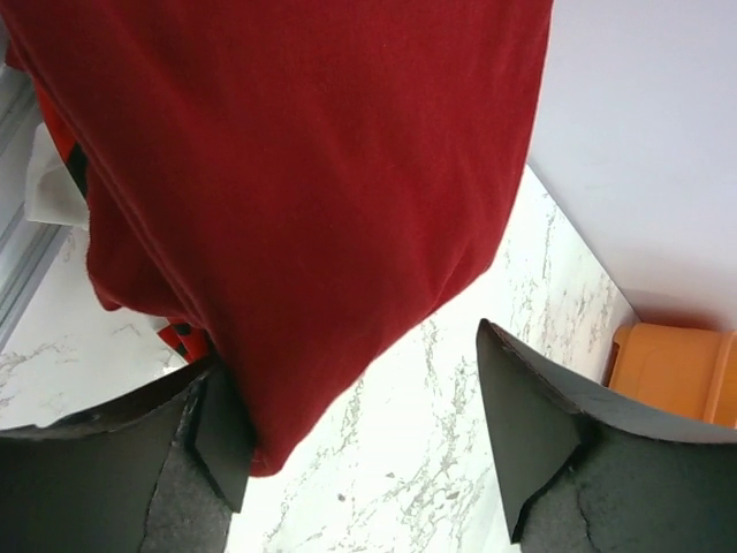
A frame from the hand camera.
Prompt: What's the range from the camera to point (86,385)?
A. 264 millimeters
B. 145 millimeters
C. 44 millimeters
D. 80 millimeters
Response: A

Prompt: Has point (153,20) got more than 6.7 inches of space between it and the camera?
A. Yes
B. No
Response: B

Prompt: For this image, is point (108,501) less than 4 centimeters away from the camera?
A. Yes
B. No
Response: B

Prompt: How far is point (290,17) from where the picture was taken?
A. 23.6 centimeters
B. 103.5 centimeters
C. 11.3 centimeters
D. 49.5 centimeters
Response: C

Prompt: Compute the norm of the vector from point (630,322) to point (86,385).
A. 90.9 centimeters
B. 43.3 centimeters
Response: A

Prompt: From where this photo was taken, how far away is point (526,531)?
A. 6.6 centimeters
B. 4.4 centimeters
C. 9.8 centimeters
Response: C

